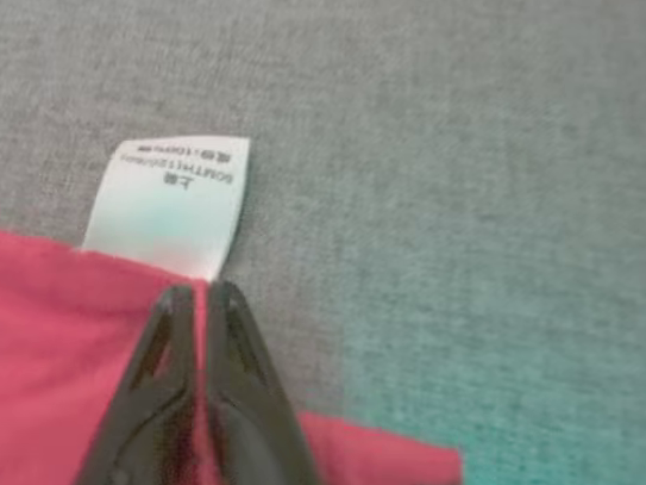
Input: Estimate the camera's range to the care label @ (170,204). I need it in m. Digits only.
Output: 0.108
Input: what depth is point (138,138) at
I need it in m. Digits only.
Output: 0.117
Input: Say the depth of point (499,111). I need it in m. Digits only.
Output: 0.128
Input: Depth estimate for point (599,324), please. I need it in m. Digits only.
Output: 0.110
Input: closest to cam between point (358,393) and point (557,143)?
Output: point (358,393)
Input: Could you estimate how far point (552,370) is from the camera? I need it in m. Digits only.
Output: 0.106
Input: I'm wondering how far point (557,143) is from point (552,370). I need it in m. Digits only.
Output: 0.045
